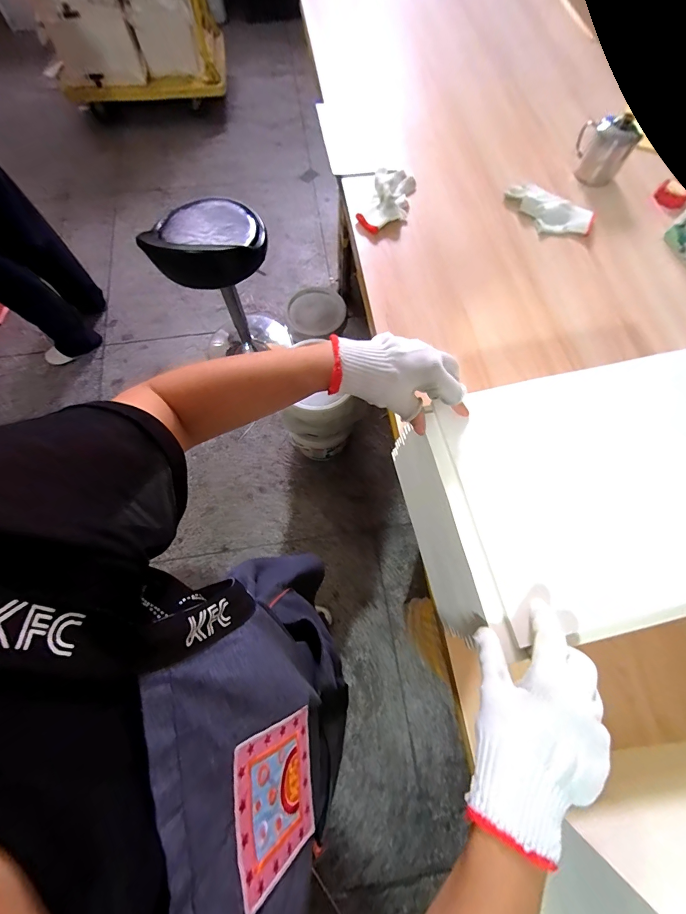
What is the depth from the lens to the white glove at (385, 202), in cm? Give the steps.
Edges: (403, 169), (372, 234)
Physical span across the view: about 15.6 cm
Apparent span = sqrt((403 - 372)^2 + (234 - 169)^2) = 72 px
Focal length: about 360 px
Distance = focal length * physical span / apparent span = 360 * 15.6 / 72 = 78.0 cm
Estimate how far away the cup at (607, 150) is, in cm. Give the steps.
Edges: (629, 114), (582, 183)
Physical span across the view: about 18.6 cm
Apparent span = sqrt((629 - 582)^2 + (183 - 114)^2) = 83 px
Distance = focal length * physical span / apparent span = 360 * 18.6 / 83 = 80.7 cm
